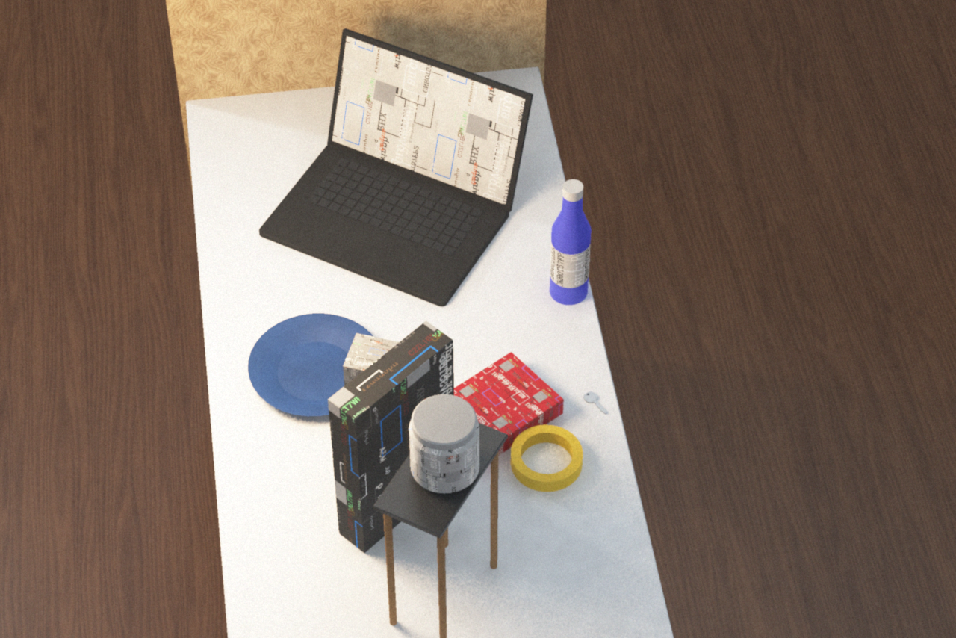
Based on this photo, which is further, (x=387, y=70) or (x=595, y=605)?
(x=387, y=70)

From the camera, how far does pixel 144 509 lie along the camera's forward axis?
4.108 metres

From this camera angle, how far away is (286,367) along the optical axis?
10.948 feet

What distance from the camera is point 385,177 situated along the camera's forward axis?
3.592 m

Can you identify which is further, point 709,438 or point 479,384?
point 709,438

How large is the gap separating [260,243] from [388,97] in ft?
1.028

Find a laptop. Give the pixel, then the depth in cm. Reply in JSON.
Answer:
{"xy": [407, 171], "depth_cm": 359.7}

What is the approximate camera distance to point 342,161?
142.37 inches

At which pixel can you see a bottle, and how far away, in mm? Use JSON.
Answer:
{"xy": [570, 248], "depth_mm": 3328}

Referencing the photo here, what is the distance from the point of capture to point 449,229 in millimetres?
3514

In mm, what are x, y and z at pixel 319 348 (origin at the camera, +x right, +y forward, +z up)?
(-242, 3361, -45)

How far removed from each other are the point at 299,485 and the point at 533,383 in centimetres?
38.1

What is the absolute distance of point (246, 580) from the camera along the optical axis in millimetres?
3085

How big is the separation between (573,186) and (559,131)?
152.1 centimetres

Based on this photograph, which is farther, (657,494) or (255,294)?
(657,494)

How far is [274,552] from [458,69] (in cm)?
84.8

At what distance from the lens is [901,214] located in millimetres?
4612

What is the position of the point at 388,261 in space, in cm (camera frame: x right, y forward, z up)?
(-14.0, 347.0, 9.1)

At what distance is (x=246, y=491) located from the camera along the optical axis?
3187 millimetres
